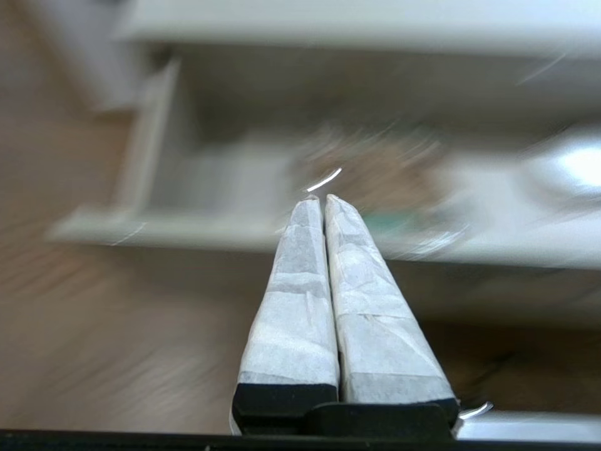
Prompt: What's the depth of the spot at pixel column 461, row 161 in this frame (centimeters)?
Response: 61.3 cm

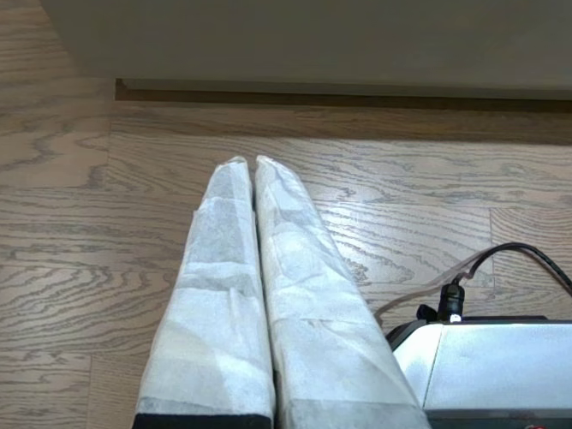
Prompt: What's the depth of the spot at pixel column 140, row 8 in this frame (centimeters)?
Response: 64.1 cm

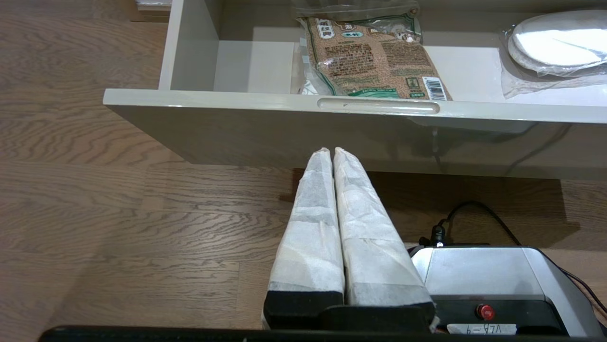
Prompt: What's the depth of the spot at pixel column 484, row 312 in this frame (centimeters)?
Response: 58.7 cm

